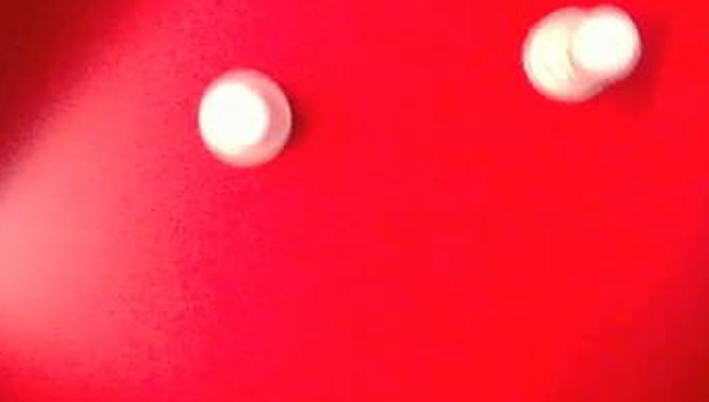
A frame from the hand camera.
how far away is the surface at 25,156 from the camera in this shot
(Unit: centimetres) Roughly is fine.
16

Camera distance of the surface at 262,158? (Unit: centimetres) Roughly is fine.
16

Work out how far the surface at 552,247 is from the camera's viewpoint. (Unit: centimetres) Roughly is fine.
17

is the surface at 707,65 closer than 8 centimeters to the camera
No

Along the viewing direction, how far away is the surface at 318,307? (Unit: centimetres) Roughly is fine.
17

